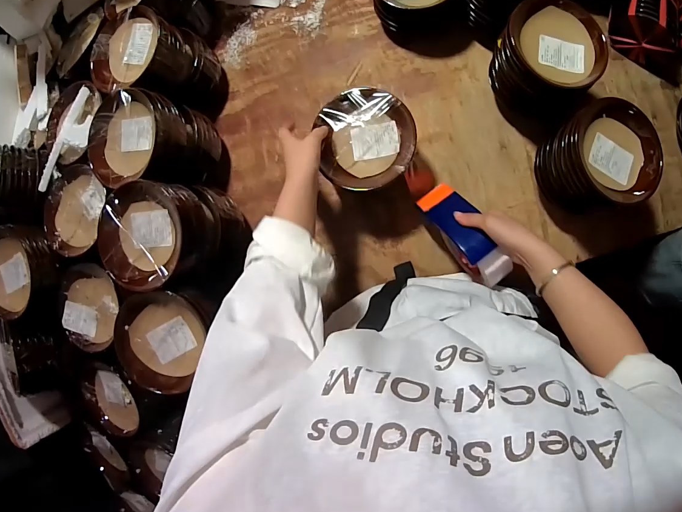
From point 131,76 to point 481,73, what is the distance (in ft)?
1.954

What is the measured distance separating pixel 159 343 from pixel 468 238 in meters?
0.459

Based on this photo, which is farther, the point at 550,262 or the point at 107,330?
the point at 107,330

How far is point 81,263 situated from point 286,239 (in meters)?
0.381

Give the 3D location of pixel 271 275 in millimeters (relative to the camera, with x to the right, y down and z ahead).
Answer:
(-69, 20, 363)

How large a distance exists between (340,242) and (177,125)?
12.97 inches

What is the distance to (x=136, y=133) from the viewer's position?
47.7cm

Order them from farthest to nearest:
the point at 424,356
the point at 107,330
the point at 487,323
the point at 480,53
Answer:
the point at 480,53
the point at 107,330
the point at 487,323
the point at 424,356

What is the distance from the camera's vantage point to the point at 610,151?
388 mm

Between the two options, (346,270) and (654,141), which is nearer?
(654,141)

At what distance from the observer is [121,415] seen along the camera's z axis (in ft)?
1.812

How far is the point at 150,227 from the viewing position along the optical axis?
0.472m

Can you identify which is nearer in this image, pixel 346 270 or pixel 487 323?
pixel 487 323

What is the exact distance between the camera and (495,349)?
0.307m

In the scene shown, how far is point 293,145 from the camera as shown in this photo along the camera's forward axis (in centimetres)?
45.5

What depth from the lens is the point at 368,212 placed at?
623mm

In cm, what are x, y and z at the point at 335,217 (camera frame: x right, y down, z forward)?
(-1.0, -6.6, 63.5)

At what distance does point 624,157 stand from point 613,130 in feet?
0.132

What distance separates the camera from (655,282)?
0.579 meters

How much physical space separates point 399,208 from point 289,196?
0.792 feet

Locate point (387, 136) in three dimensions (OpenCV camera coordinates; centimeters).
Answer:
(6.5, -17.1, 51.1)

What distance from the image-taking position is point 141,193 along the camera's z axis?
434 millimetres

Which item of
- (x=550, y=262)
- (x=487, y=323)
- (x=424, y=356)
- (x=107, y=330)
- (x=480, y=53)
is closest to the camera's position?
(x=424, y=356)
